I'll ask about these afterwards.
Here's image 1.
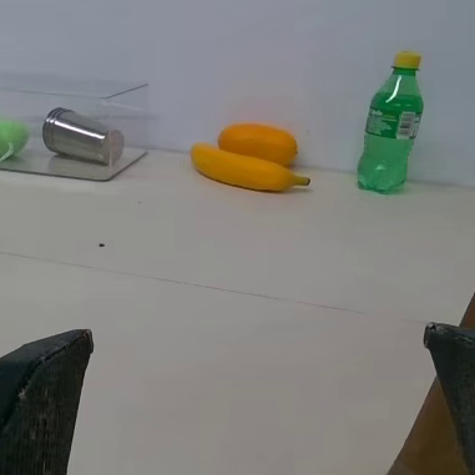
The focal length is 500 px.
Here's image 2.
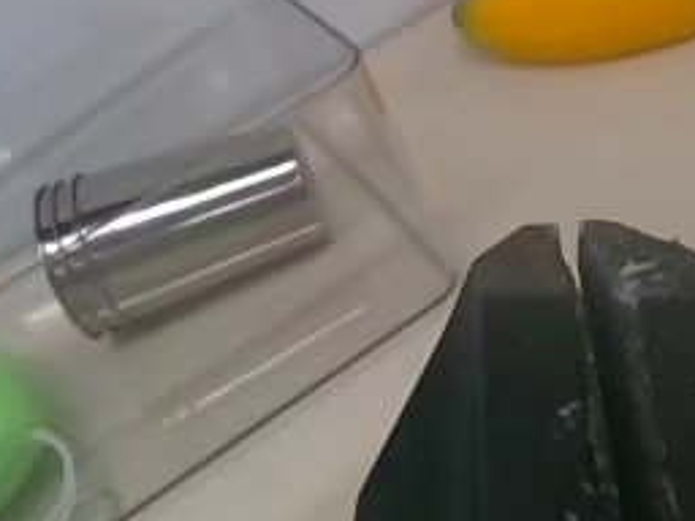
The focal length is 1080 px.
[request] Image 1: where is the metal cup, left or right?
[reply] Left.
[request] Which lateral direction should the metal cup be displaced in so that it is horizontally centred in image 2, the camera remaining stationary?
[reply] Right.
